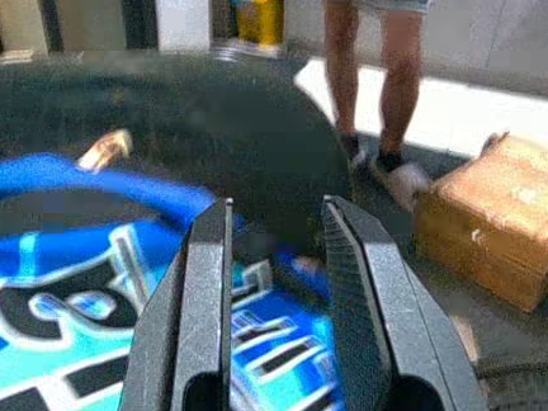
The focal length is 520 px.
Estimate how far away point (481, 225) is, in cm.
105.9
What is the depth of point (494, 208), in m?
1.063
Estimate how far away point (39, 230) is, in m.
0.231
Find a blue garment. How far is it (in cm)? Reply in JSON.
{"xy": [12, 354], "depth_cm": 16.8}
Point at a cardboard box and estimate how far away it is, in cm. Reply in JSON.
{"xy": [519, 217], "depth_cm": 102.8}
